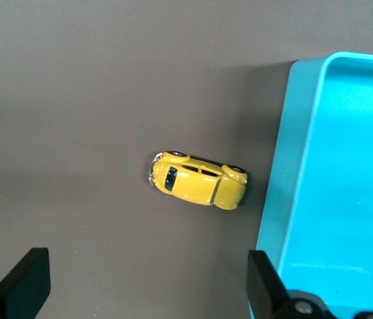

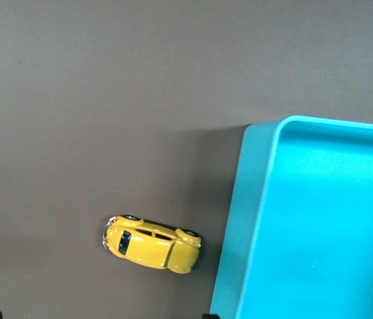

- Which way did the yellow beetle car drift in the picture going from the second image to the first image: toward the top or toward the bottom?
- Toward the top.
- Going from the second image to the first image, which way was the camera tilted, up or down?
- Down.
